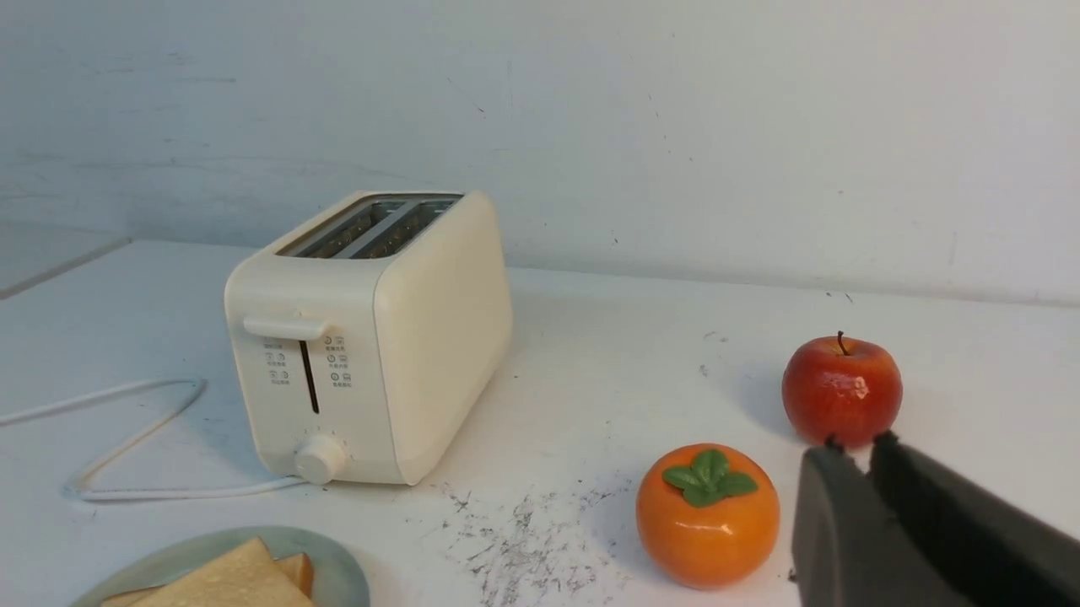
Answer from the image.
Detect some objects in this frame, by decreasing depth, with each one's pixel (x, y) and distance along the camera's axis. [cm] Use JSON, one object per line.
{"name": "red apple", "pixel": [847, 389], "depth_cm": 51.2}
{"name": "white toaster", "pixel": [364, 337], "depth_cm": 48.4}
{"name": "green plate", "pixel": [339, 580], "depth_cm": 47.0}
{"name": "bread slice", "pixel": [298, 567], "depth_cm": 46.5}
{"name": "orange persimmon", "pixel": [708, 515], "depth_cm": 42.2}

